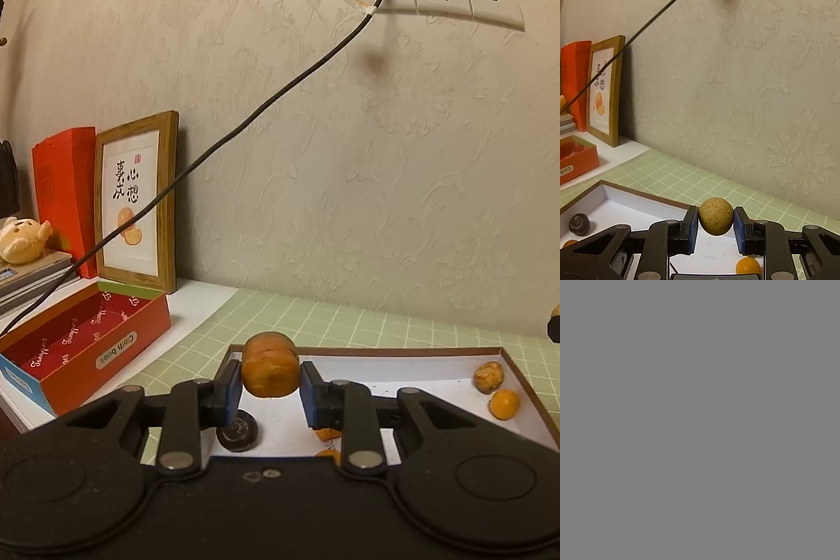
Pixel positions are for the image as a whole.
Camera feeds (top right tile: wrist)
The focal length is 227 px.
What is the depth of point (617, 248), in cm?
7.1
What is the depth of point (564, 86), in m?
0.811
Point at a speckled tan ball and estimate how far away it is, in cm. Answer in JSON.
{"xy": [715, 216], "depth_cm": 13.2}
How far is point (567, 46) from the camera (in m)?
0.703
